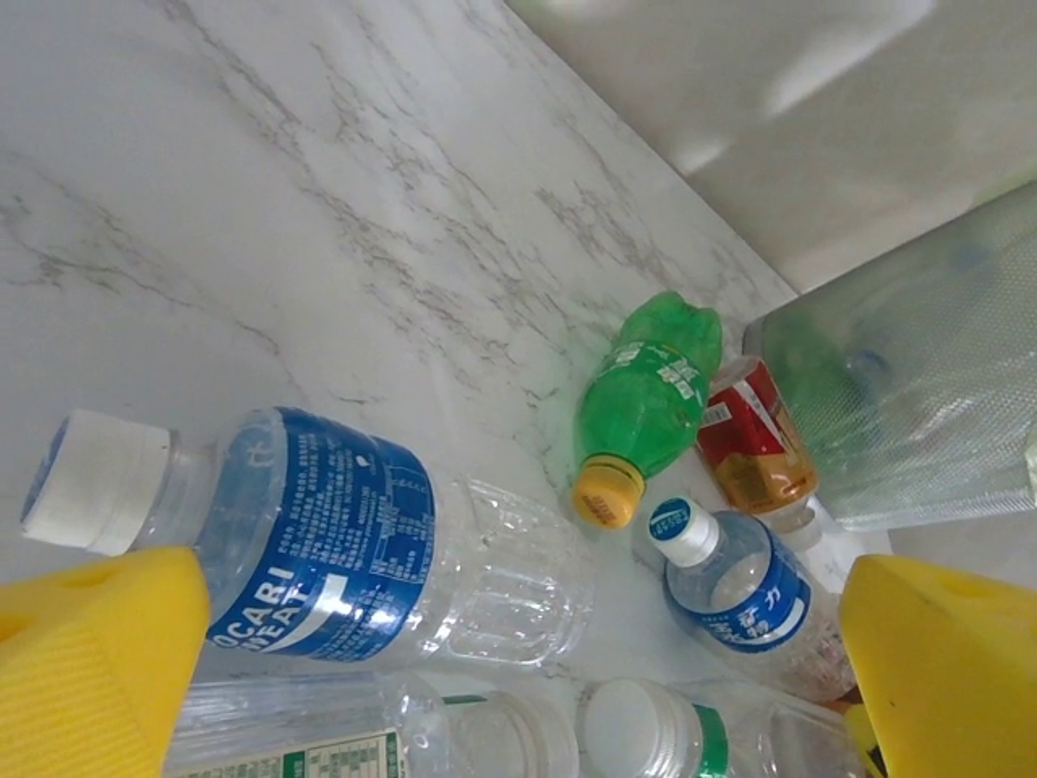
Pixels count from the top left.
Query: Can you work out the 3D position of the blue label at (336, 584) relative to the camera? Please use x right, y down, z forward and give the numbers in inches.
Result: -1.7, 1.9, 6.0
